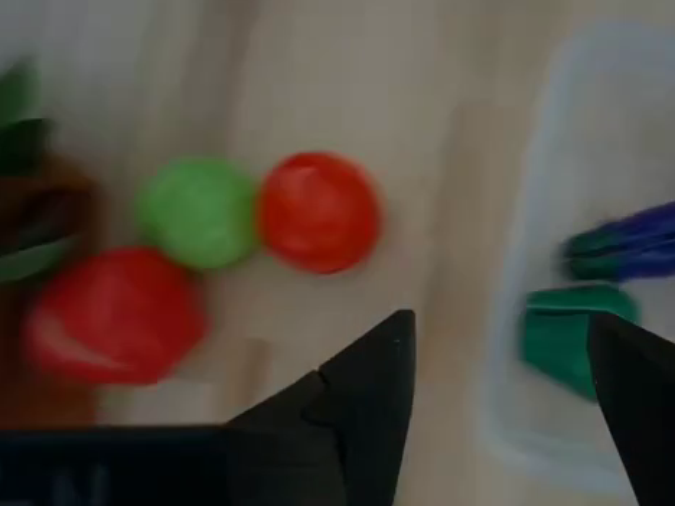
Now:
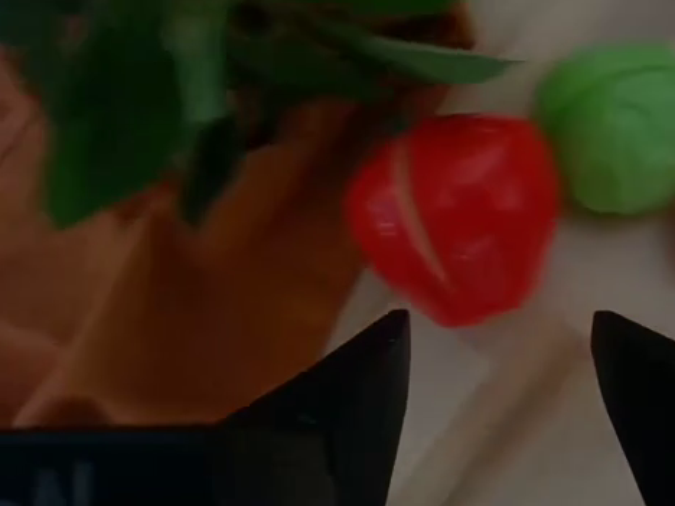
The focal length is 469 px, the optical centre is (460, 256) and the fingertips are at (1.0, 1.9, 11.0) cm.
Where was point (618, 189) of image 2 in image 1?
[209, 256]
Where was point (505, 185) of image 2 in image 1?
[128, 292]
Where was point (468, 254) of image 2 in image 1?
[126, 344]
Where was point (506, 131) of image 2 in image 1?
[113, 261]
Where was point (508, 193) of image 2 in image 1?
[133, 296]
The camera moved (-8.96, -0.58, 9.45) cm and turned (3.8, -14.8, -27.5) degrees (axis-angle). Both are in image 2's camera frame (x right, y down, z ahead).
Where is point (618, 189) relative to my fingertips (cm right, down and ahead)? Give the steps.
Match in image 1: (209, 256)
Lens distortion: small
Corrected for the turn = (209, 256) rotated by (-3.8, 14.8, 27.5) degrees = (363, 207)
Shift in x = 363 - 618 = -255 px
Pixels from centre = 363 - 460 = -97 px
Depth = (focal length · move right - pixels from centre · move ahead) / shift = (469 · (-8.96) - (-97) · 9.45) / (-255) = (-4202.24 - (-916.65)) / (-255) = -3285.59 / (-255) = 12.9 cm
Right of the camera = (x - centre x) · depth / focal length = (618 - 460) · 12.9 / 469 = 4.3 cm
Down from the camera = (y - centre y) · depth / focal length = (189 - 256) · 12.9 / 469 = -1.8 cm
Offset = (right, down, depth) - fingertips = (4.3, -1.8, 12.9) - (1.0, 1.9, 11.0) = (3.3, -3.7, 1.9) cm
Between the fingers? no
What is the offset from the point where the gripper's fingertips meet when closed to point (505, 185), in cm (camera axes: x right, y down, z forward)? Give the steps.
Match in image 1: (128, 292)
Lens distortion: small
Corrected for the turn = (128, 292) rotated by (-3.8, 14.8, 27.5) degrees = (292, 205)
Shift in x = 292 - 505 = -213 px
Pixels from centre = 292 - 460 = -168 px
Depth = (focal length · move right - pixels from centre · move ahead) / shift = (469 · (-8.96) - (-168) · 9.45) / (-213) = (-4202.24 - (-1587.6)) / (-213) = -2614.64 / (-213) = 12.3 cm
Right of the camera = (x - centre x) · depth / focal length = (505 - 460) · 12.3 / 469 = 1.2 cm
Down from the camera = (y - centre y) · depth / focal length = (185 - 256) · 12.3 / 469 = -1.9 cm
Offset = (right, down, depth) - fingertips = (1.2, -1.9, 12.3) - (1.0, 1.9, 11.0) = (0.2, -3.8, 1.3) cm
Between the fingers? no
